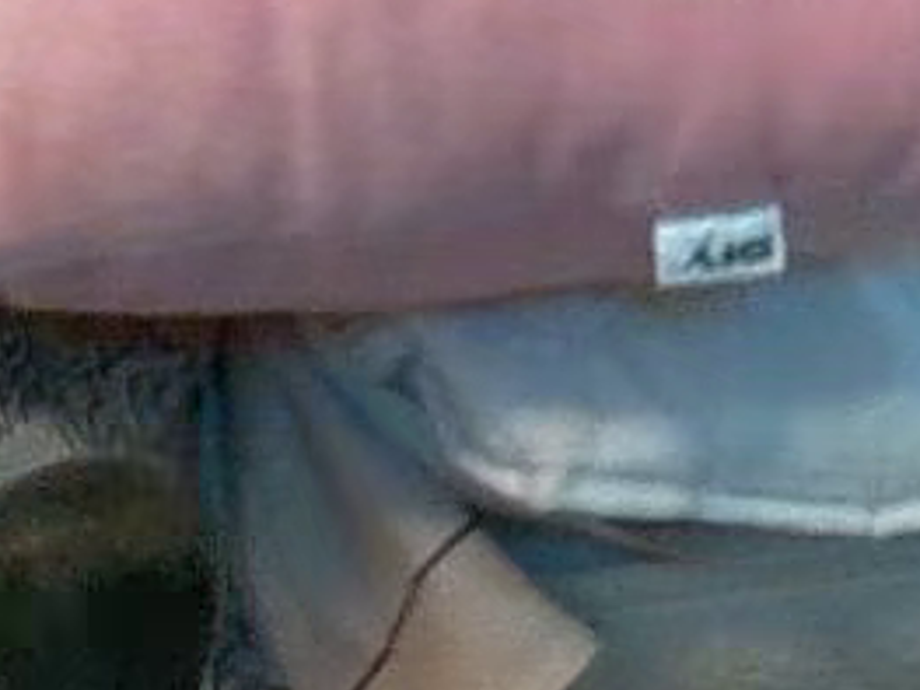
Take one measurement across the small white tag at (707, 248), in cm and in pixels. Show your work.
True size: about 3.0 cm
Opposite edges: (657, 253), (786, 242)
Size in pixels = sqrt((786 - 657)^2 + (253 - 242)^2) = 129 px
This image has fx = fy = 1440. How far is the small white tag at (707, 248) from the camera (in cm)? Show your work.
Depth = focal length * true size / size in pixels = 1440 * 3.0 / 129 = 33.5 cm
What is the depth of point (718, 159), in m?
0.31
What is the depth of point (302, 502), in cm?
41.4
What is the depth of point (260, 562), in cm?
42.2
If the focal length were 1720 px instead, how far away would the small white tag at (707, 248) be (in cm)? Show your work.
Depth = focal length * true size / size in pixels = 1720 * 3.0 / 129 = 40.0 cm
